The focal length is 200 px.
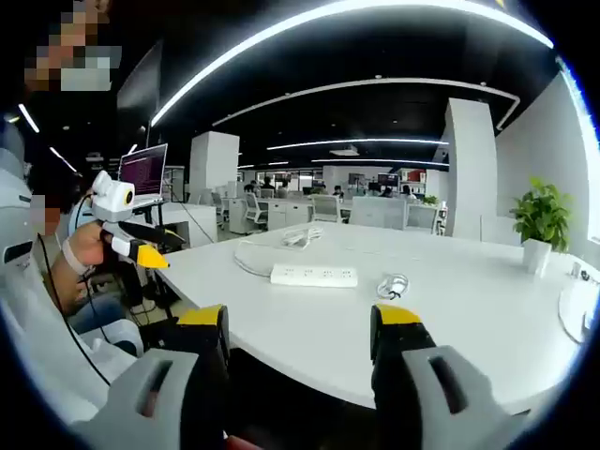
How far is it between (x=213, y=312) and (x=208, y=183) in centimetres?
512.0

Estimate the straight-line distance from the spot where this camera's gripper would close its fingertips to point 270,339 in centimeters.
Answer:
18.3

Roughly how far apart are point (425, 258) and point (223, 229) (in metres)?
4.37

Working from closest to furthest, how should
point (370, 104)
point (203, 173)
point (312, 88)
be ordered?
point (312, 88) < point (370, 104) < point (203, 173)

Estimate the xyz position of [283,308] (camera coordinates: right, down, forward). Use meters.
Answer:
(-0.029, 0.159, 0.344)

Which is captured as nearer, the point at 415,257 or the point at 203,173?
the point at 415,257

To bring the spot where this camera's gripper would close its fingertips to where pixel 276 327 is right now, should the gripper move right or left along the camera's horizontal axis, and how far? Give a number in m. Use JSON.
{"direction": "left", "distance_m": 0.049}

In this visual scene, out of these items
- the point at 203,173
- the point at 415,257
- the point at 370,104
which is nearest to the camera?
the point at 415,257

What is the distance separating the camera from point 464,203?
1.98 meters

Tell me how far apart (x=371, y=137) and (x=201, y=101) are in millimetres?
4142

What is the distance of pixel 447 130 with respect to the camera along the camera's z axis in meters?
2.24

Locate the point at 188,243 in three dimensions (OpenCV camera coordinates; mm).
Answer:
(-1292, 231, 2058)

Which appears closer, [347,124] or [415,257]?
[415,257]

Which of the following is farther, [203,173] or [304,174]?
[304,174]

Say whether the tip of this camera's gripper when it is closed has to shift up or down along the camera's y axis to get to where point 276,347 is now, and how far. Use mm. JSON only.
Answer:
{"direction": "down", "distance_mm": 120}

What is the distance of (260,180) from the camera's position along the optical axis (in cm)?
530.5

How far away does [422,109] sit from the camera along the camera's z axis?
267.1 cm

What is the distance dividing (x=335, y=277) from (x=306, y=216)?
2.74 metres

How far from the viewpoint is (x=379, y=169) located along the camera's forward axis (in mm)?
5003

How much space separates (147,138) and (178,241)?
0.79 m

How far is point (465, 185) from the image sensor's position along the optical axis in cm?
193.8

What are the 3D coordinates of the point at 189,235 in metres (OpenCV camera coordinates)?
(-1.259, 0.141, 2.032)

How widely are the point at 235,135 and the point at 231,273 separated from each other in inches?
211.92

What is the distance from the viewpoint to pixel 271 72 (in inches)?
93.73

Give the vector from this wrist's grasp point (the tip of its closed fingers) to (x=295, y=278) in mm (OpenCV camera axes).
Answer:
(-19, 71, 312)

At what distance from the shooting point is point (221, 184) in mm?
4815

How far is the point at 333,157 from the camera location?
502.1 centimetres
